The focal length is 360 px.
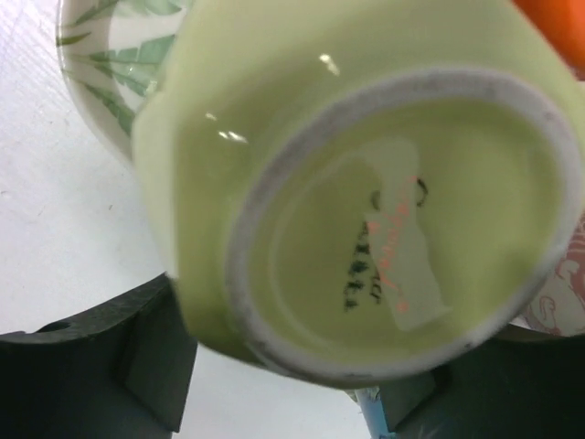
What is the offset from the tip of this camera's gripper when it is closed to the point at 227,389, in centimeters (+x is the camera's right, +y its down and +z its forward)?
(-3.7, 9.0, 7.8)

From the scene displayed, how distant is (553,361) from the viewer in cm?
4.6

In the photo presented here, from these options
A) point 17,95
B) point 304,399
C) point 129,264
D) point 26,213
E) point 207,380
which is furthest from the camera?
point 304,399

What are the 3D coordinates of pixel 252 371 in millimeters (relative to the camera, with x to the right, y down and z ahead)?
(-24, 96, 224)

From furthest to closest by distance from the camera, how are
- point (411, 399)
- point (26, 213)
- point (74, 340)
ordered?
point (26, 213) > point (411, 399) > point (74, 340)

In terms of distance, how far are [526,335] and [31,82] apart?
0.163 metres

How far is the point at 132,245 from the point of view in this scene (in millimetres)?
164

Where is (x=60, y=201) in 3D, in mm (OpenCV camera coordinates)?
(-95, -7, 147)

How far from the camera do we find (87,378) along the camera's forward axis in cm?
6.1

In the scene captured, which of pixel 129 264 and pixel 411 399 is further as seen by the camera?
pixel 129 264

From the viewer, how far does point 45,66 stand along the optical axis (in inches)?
4.85

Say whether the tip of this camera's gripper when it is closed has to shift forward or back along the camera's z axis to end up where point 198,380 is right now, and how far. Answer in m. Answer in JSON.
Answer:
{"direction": "forward", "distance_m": 0.069}

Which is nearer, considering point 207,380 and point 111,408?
point 111,408

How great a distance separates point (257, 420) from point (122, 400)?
207 mm

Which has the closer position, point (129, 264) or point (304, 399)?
point (129, 264)

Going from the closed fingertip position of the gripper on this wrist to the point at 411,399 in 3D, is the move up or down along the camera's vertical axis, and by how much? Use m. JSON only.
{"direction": "down", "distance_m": 0.027}

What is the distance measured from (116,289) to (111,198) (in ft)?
0.162

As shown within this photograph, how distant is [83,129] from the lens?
136 millimetres

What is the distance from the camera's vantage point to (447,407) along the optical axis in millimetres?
71

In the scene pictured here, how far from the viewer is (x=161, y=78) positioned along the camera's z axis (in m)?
0.129

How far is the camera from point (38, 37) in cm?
11.9

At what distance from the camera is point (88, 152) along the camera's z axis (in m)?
0.140

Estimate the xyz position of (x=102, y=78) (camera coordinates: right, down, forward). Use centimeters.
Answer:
(-6.6, -4.9, 12.6)

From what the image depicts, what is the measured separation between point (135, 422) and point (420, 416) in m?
0.066

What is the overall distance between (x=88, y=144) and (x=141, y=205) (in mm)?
31

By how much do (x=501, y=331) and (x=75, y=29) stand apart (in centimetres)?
15.0

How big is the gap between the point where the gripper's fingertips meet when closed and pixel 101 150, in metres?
0.085
